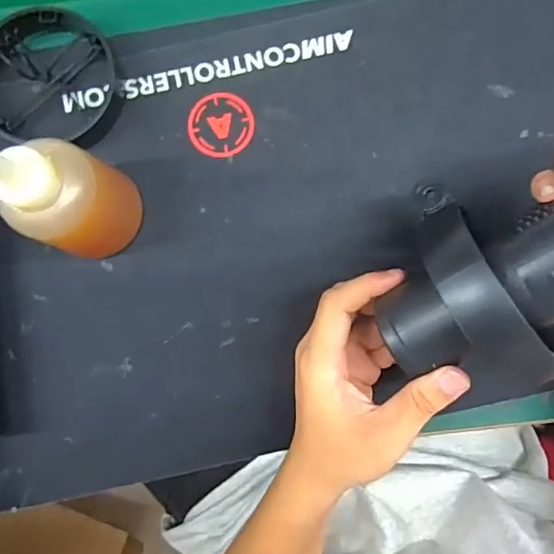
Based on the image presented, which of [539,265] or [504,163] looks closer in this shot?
[539,265]

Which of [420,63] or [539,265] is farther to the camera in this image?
[420,63]

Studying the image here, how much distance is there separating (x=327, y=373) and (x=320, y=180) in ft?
0.478

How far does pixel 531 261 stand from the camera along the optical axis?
235 mm

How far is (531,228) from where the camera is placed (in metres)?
0.240

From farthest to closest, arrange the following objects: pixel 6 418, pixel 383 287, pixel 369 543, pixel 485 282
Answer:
pixel 369 543 → pixel 6 418 → pixel 383 287 → pixel 485 282

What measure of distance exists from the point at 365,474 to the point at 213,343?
13.4cm

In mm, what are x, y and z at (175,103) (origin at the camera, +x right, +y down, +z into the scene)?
(-75, -129, 369)

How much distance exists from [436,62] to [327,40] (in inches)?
3.19

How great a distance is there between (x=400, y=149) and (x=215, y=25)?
0.540 ft

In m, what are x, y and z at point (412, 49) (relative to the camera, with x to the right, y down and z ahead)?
(0.099, -0.168, 0.368)

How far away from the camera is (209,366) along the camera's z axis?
358 millimetres

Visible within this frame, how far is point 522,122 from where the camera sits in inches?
14.40

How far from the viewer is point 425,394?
26.6cm

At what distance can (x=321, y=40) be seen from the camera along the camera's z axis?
367mm

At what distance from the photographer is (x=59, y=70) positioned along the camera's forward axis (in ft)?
1.162

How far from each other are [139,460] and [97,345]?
89 millimetres

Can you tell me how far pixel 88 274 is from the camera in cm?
36.3

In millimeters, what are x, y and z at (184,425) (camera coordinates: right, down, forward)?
(-67, 106, 369)

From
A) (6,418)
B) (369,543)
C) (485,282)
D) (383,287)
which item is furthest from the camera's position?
(369,543)

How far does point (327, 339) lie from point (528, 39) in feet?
0.896

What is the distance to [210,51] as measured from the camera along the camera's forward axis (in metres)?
0.368

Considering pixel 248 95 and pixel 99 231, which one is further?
pixel 248 95
